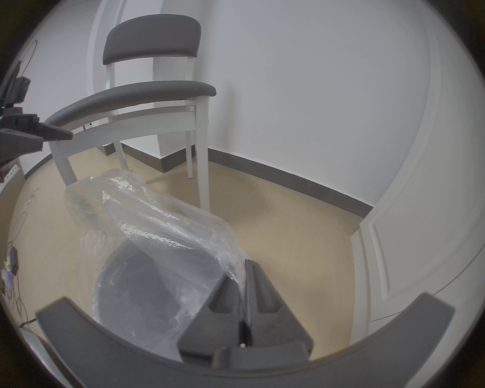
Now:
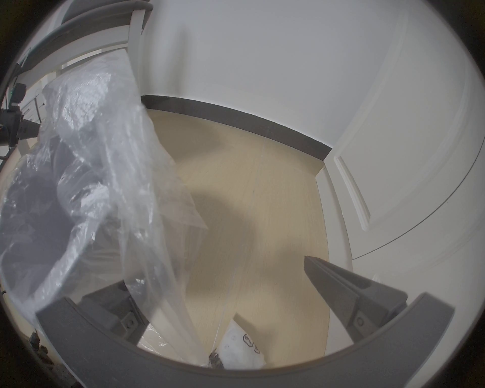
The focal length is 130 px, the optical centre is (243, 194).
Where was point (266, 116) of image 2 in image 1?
[307, 176]
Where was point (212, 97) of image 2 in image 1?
[258, 156]
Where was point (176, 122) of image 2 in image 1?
[225, 177]
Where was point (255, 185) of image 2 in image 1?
[298, 251]
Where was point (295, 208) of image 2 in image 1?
[330, 273]
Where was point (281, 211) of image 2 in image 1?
[318, 276]
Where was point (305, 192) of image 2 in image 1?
[340, 255]
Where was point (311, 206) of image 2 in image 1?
[344, 269]
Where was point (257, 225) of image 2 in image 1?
[298, 291]
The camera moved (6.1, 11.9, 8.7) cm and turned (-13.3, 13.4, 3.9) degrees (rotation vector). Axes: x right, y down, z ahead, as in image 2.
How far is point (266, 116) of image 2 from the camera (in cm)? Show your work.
Match in image 1: (307, 176)
Lens distortion: too large to triangulate
Estimated depth ≈ 59.1 cm
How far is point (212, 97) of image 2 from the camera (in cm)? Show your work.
Match in image 1: (258, 156)
Lens distortion: too large to triangulate
Estimated depth ≈ 56.4 cm
